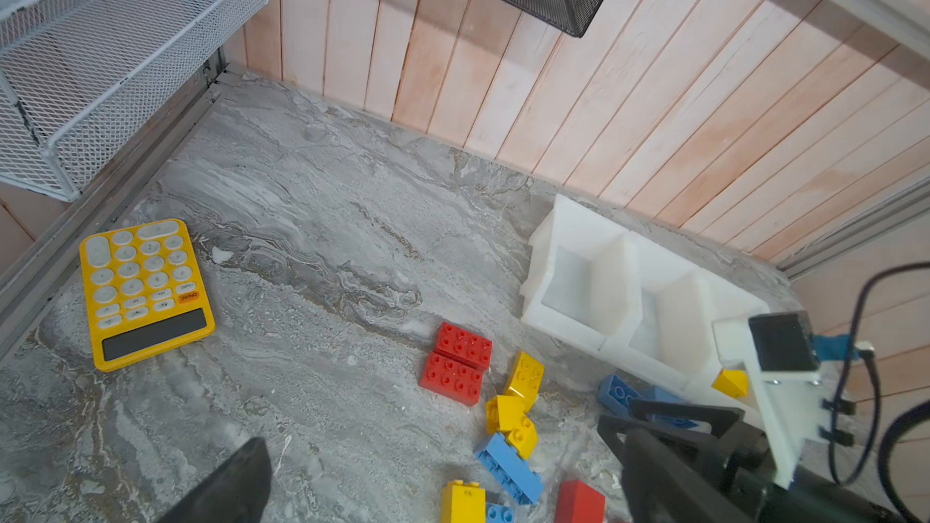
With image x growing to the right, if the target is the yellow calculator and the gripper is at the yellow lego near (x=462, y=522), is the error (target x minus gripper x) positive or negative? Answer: negative
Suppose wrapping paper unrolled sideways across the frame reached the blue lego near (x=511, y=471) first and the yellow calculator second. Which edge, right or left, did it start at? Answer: right
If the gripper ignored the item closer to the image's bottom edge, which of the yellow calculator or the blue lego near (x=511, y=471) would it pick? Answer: the yellow calculator
